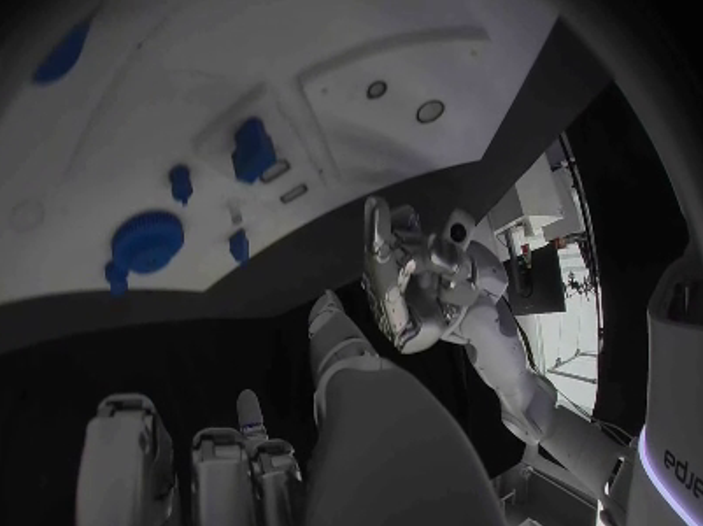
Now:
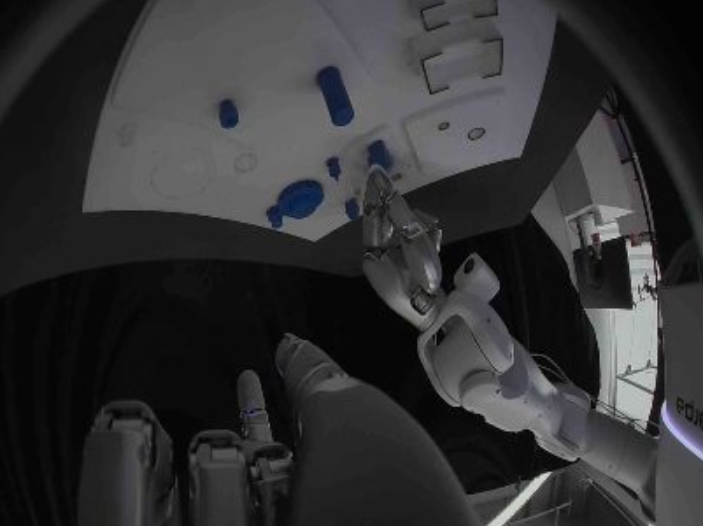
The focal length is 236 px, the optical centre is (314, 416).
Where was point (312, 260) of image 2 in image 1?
[211, 310]
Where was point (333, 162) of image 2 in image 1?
[180, 173]
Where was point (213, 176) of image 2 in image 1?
out of view
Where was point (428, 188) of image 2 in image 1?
[350, 207]
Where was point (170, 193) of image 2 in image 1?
out of view
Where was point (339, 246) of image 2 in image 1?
[240, 291]
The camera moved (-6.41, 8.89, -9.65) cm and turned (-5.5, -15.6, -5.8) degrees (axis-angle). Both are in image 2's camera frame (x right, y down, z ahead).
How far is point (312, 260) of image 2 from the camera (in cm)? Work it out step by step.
Match in image 1: (211, 310)
Lens distortion: too large to triangulate
Estimated depth: about 55.3 cm
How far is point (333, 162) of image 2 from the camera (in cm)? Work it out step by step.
Match in image 1: (180, 173)
Lens distortion: too large to triangulate
Estimated depth: about 20.2 cm
